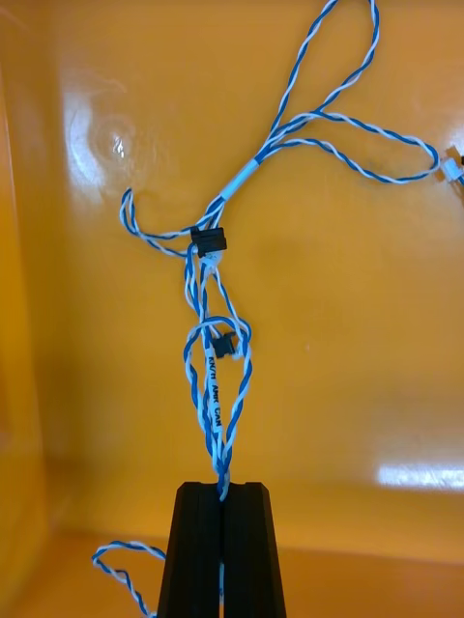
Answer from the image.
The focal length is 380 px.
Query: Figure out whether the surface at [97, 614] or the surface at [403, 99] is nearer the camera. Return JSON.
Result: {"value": "surface at [403, 99]"}
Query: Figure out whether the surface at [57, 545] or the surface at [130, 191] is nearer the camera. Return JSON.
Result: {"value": "surface at [130, 191]"}
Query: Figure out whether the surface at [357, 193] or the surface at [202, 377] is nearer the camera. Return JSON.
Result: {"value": "surface at [357, 193]"}
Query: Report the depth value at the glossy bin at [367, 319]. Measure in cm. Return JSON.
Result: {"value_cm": 17.3}
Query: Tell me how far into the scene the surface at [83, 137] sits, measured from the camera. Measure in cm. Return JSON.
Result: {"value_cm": 16.2}
